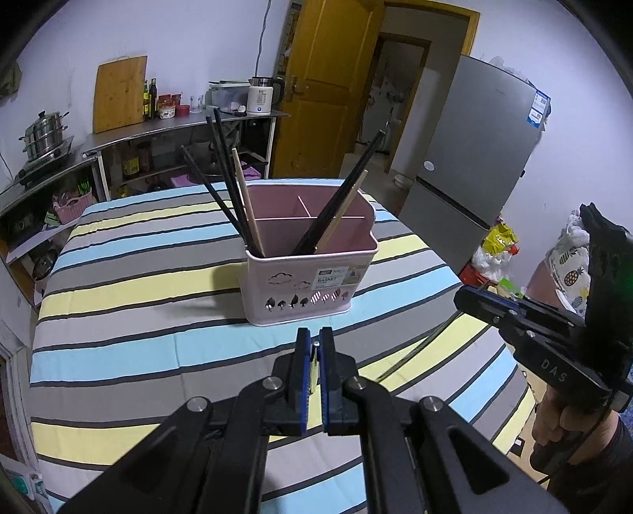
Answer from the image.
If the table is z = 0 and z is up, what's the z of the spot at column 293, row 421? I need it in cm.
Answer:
17.9 cm
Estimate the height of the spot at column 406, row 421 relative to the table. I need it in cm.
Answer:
19.0 cm
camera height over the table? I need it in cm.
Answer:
26.1 cm
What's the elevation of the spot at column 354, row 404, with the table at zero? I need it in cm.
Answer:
18.2 cm
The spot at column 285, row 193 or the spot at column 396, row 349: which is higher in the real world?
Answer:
the spot at column 285, row 193
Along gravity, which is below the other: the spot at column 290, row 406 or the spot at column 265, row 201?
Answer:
the spot at column 265, row 201
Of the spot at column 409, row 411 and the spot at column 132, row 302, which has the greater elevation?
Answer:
the spot at column 409, row 411
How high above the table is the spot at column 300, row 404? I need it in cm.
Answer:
17.8 cm
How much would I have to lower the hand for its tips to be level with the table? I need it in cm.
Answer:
14.5 cm
